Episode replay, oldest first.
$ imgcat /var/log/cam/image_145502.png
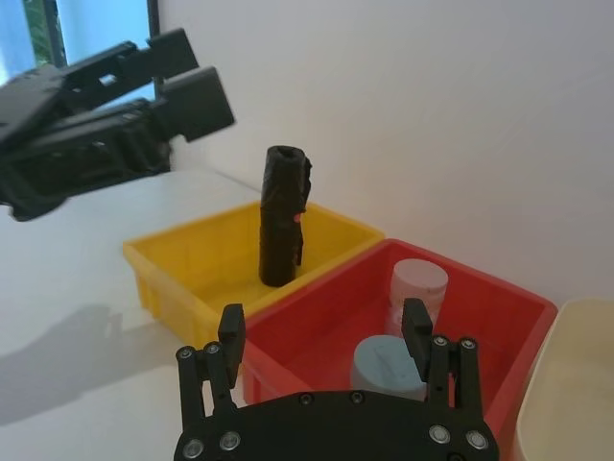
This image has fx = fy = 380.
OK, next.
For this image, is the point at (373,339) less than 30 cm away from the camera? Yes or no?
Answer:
Yes
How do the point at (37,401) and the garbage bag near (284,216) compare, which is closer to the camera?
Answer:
point at (37,401)
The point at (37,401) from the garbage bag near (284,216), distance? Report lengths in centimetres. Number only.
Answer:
26.4
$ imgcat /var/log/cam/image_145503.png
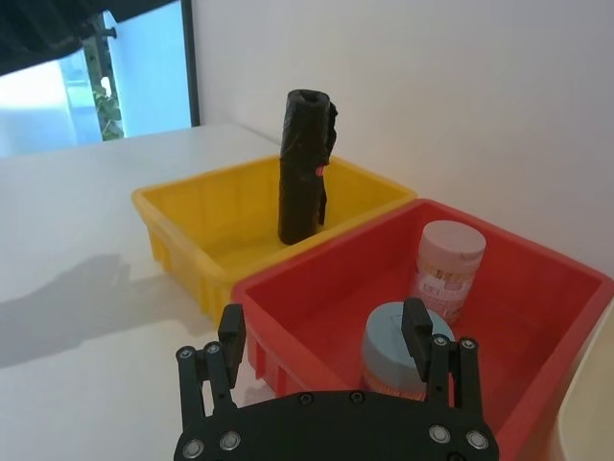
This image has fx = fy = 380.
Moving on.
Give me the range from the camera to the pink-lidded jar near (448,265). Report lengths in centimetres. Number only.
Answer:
28.9
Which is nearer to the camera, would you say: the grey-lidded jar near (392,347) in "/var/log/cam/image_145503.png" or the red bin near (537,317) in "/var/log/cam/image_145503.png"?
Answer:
grey-lidded jar
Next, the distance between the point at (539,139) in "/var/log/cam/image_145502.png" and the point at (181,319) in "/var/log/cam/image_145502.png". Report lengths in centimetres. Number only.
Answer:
39.3
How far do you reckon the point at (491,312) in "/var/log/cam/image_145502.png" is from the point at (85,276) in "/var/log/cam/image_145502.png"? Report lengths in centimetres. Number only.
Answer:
44.3
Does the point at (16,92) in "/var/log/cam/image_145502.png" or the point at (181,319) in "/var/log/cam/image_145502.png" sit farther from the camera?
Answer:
point at (181,319) in "/var/log/cam/image_145502.png"
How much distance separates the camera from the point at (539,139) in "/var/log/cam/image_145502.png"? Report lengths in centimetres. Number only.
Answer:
38.1
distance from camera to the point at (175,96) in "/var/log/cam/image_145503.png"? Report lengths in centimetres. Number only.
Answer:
98.1
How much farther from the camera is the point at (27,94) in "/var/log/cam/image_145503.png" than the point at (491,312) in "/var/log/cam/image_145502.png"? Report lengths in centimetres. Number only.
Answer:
187.7
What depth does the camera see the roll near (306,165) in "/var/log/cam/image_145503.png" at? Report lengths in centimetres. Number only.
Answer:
36.4
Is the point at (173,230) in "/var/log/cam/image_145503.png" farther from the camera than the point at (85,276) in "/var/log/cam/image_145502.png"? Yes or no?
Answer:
No
